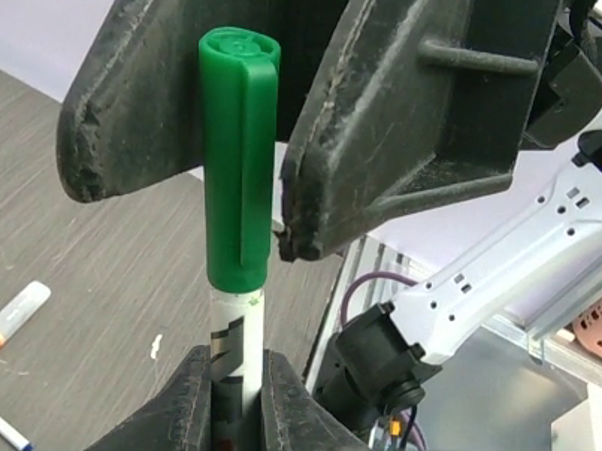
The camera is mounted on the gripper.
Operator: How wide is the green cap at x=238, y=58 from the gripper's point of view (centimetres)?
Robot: Approx. 1.0 cm.
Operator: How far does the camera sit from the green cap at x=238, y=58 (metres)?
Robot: Approx. 0.083 m.
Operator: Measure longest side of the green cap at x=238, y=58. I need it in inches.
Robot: Approx. 1.6 in.
